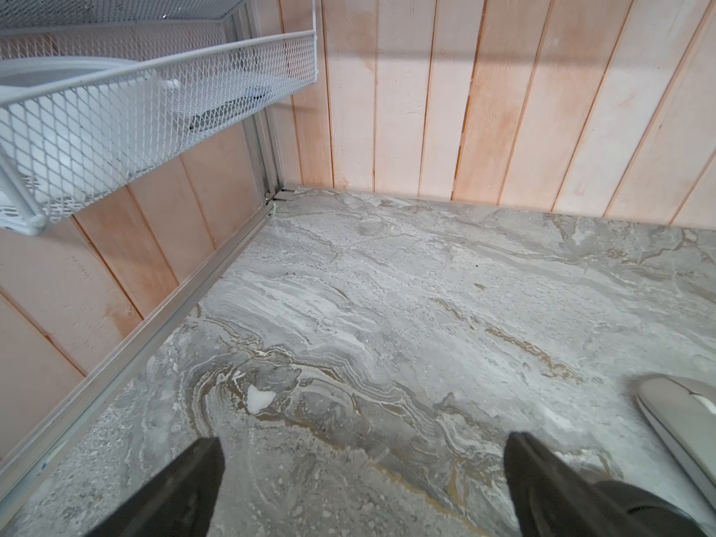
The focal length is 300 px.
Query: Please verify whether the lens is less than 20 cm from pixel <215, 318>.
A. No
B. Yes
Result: A
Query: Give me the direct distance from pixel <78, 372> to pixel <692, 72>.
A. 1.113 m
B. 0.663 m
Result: B
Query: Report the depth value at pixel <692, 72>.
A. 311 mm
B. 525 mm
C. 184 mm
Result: A
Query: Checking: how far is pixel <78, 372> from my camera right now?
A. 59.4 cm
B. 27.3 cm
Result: B
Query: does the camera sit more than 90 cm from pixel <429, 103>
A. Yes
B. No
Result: B
